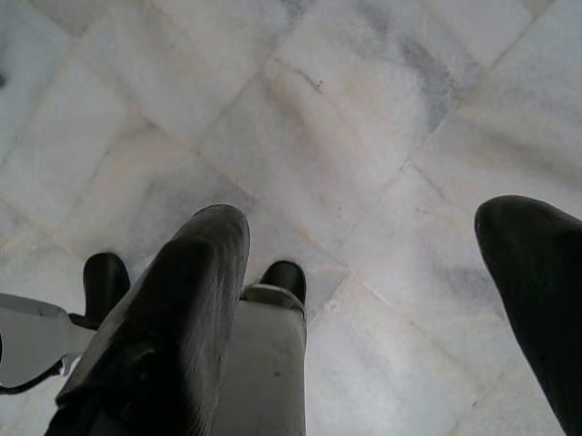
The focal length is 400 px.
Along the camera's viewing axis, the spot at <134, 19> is 66 centimeters out.
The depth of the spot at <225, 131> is 64 centimeters.
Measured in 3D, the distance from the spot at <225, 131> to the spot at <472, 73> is 40 centimeters.
